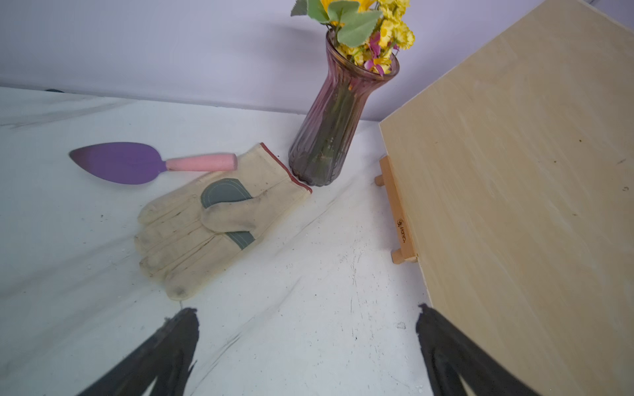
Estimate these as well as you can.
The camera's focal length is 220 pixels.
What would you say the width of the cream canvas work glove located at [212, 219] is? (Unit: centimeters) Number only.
13.1

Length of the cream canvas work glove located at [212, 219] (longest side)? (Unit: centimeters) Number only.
24.4

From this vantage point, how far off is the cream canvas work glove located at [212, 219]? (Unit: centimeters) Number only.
30.8

